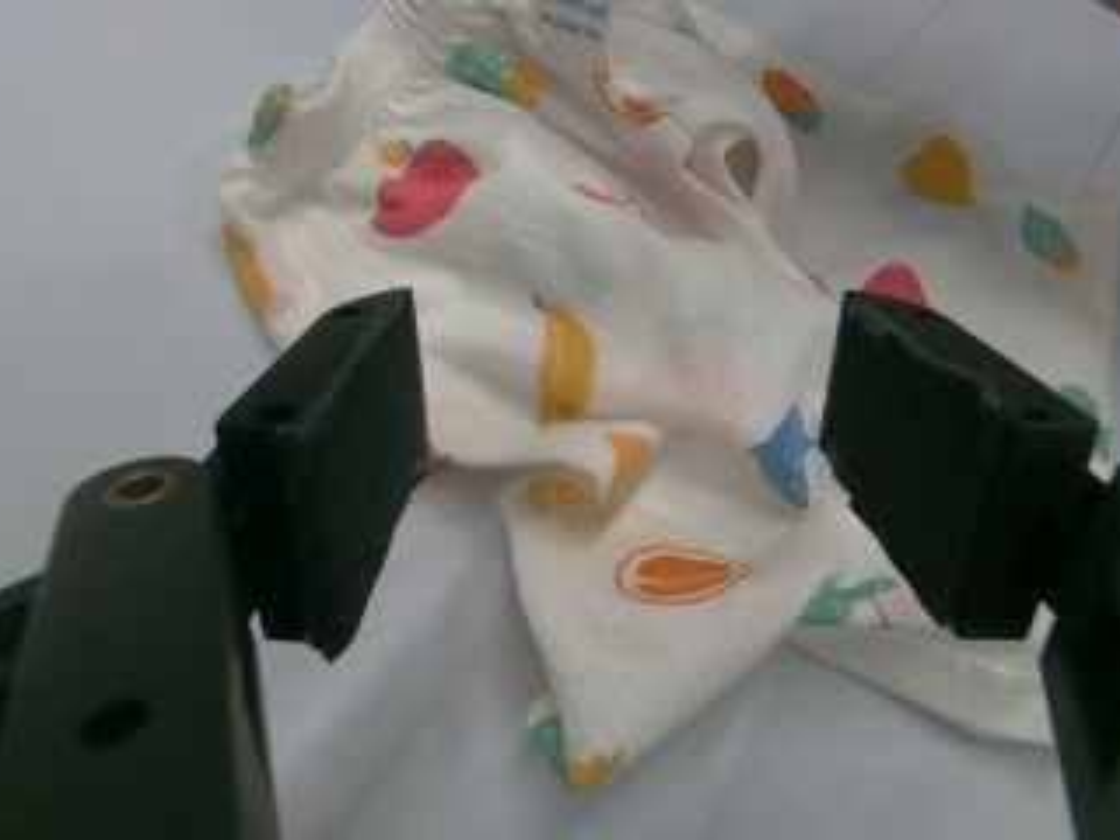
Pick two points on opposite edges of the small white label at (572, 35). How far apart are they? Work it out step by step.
True size ≈ 1.8 cm
Edges: (540, 35), (607, 35)
Size in the image = 607 − 540 = 67 px
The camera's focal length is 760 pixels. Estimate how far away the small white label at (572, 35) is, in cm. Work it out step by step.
Distance = focal length × true size ÷ size in the image = 760 × 1.8 ÷ 67 = 20.4 cm
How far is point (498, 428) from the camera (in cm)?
17.8
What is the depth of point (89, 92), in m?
0.197
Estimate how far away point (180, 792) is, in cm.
4.7
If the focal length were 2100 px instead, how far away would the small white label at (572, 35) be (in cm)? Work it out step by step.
Distance = focal length × true size ÷ size in the image = 2100 × 1.8 ÷ 67 = 56.4 cm
